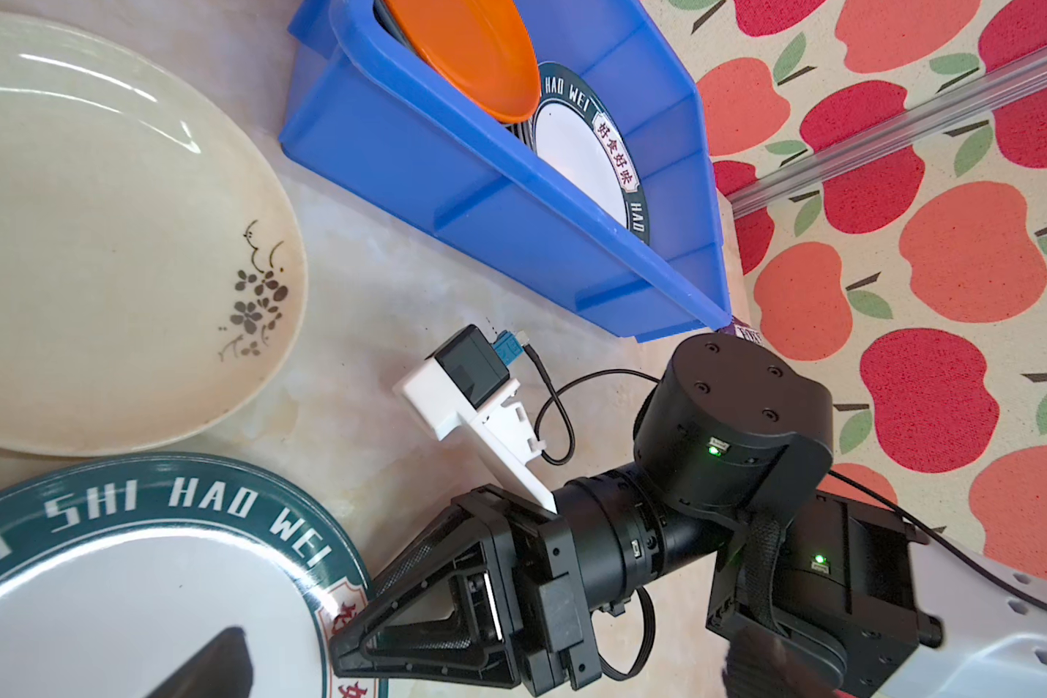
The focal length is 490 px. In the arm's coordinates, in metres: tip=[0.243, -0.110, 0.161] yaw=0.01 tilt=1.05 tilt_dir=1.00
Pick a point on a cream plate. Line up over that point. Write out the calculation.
Cream plate: pixel (50, 242)
Where the gripper would land: (229, 605)
Offset right in the image ≈ -0.081 m
Offset up in the image ≈ 0.117 m
Image right, in the arm's axes = (cos(yaw), sin(yaw)) = (cos(0.01), sin(0.01)) = (1.000, 0.010)
Image up, in the arm's axes = (-sin(yaw), cos(yaw)) = (-0.010, 1.000)
Move = offset right * image right + offset up * image up = -0.081 * (1.000, 0.010) + 0.117 * (-0.010, 1.000) = (-0.082, 0.116) m
Goal = tip + move = (0.243, -0.110) + (-0.082, 0.116) = (0.161, 0.006) m
Distance to move = sqrt((-0.082)^2 + 0.116^2) = 0.142 m
Lined up to begin with (within 0.02 m)? 0.142 >= 0.02, so no
